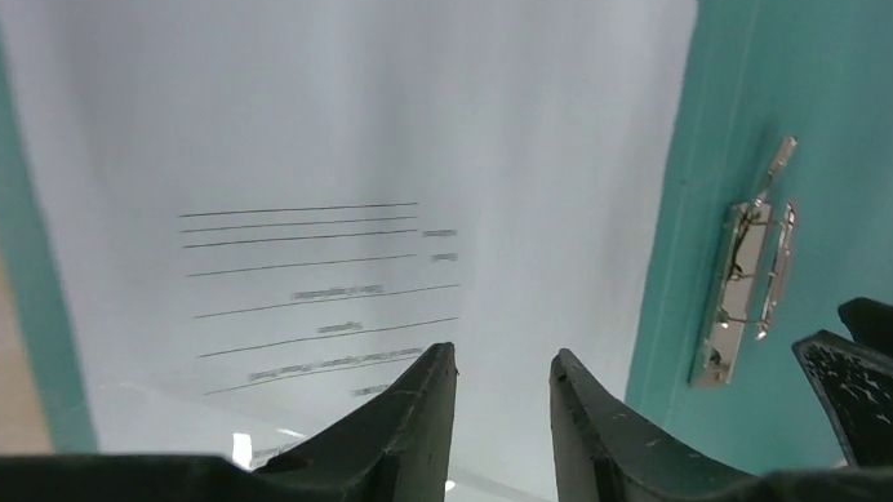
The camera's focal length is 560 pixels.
### Does the metal clip at (749, 225) appear on the right-hand side relative to the gripper?
yes

### What is the remaining forward travel for the fingers to reach the metal clip at (749, 225)? (in m)
approximately 0.111 m

